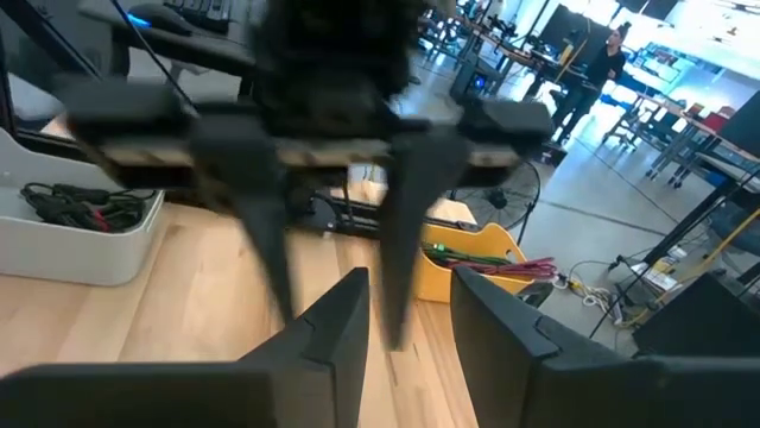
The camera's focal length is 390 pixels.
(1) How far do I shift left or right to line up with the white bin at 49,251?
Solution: 31.4 cm left
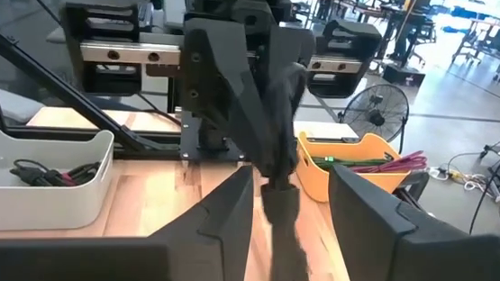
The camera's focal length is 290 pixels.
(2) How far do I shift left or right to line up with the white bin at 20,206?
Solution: 31.0 cm left
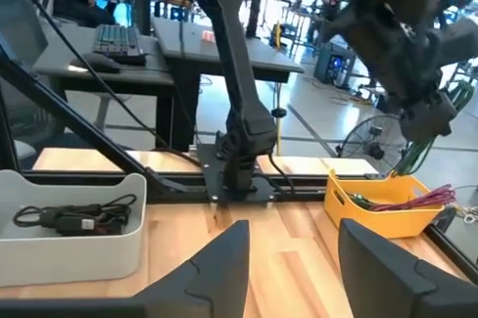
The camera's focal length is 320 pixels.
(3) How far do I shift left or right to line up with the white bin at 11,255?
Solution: 28.6 cm left
